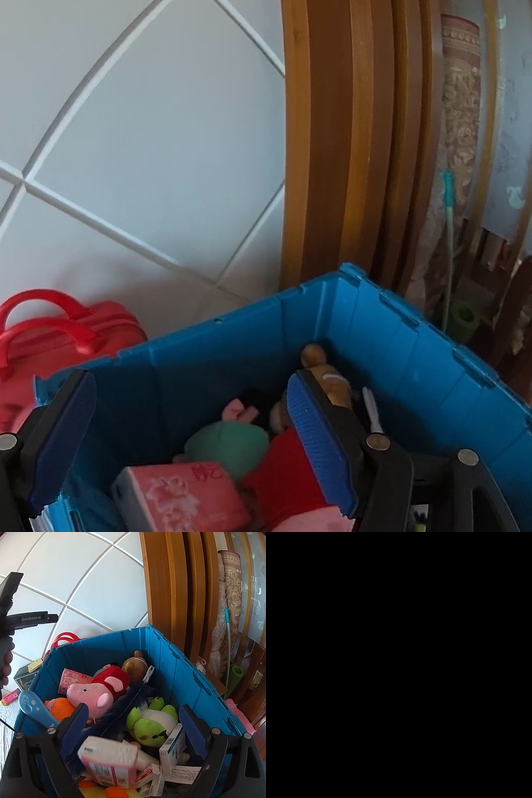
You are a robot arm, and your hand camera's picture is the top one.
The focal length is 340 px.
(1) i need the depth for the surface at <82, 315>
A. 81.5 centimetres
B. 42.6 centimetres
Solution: B.
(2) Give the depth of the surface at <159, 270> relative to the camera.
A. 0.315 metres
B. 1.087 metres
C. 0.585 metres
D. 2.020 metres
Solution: C.
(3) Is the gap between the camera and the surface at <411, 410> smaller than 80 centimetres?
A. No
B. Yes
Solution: B.
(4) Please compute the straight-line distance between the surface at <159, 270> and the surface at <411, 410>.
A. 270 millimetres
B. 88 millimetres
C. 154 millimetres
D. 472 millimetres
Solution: D.
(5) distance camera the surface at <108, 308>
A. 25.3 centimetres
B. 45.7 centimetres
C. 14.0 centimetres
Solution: B.
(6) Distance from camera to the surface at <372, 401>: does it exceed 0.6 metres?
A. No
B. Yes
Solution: A.
